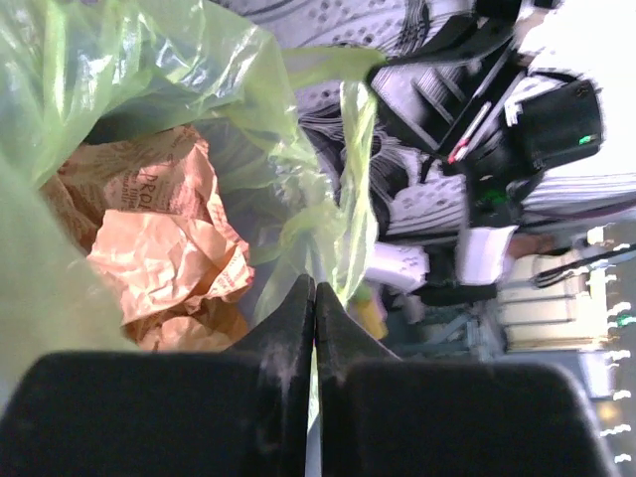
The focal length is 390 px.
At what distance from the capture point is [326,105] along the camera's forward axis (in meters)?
0.802

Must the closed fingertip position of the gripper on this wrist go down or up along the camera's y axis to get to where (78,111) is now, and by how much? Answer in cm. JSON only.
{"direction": "up", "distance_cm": 7.0}

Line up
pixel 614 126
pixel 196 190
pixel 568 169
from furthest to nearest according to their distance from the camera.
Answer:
pixel 568 169 → pixel 614 126 → pixel 196 190

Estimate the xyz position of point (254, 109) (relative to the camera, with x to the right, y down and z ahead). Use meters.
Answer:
(-0.043, -0.092, 0.262)

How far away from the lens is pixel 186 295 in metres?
0.232

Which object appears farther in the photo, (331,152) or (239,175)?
(331,152)

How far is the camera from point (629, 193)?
0.727 m

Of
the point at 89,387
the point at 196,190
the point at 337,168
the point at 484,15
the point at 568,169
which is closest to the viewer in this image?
the point at 89,387

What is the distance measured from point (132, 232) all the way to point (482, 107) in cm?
24.7

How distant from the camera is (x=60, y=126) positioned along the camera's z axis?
14.9 cm

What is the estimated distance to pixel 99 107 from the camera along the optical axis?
0.557ft

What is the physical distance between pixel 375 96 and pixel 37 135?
179mm

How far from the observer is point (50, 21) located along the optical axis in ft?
0.448

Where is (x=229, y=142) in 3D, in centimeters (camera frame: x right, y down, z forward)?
(-6.6, -7.6, 28.6)

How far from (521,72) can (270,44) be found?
18.1cm

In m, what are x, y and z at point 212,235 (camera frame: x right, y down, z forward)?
(-0.064, -0.006, 0.233)

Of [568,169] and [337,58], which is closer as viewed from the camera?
[337,58]

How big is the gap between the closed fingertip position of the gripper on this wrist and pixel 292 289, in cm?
2.3

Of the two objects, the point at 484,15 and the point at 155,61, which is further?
the point at 484,15

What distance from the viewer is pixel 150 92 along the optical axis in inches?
9.05

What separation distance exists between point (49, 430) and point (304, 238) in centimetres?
26.4

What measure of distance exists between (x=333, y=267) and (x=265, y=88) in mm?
130

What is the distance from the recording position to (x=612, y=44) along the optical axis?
60.5cm

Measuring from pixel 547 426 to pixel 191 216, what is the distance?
0.232 meters

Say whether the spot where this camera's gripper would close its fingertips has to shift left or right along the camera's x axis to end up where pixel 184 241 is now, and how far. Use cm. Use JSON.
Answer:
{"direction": "left", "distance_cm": 7.6}

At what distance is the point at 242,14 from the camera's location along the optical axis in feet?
2.443

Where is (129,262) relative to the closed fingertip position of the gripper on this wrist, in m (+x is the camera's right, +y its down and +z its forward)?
(-0.095, -0.006, 0.047)
